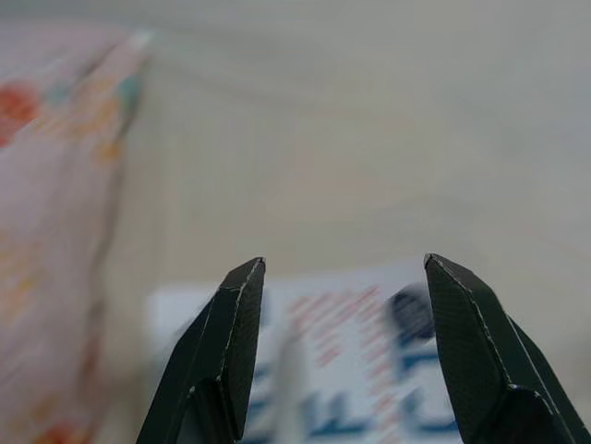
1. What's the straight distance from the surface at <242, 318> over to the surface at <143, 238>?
0.275 meters.
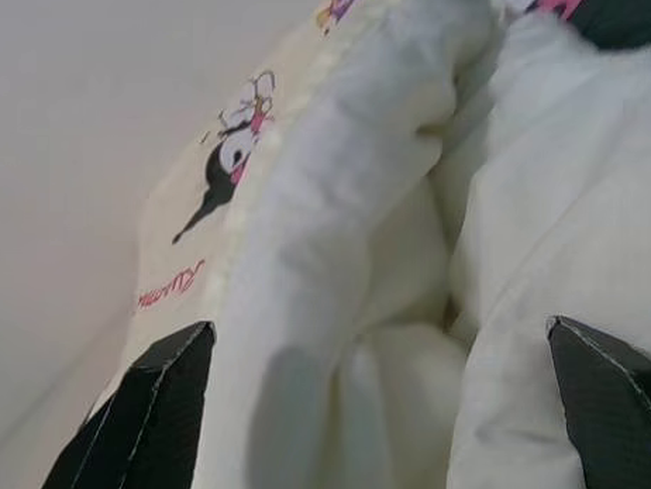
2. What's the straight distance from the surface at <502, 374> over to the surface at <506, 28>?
0.193 meters.
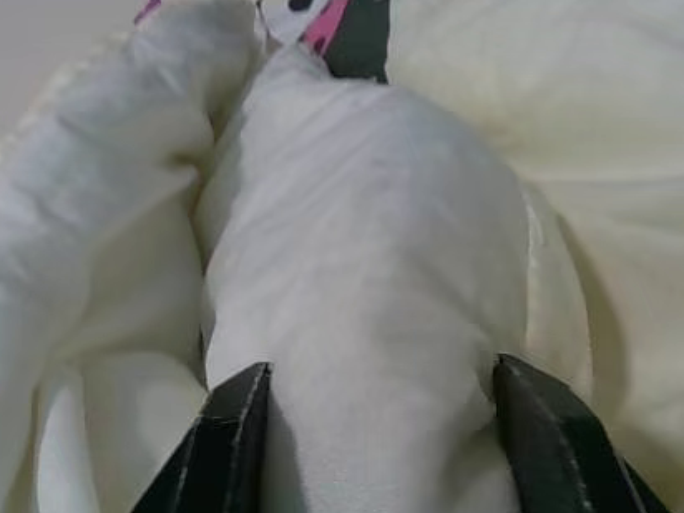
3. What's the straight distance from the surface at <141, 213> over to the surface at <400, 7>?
0.126 meters.
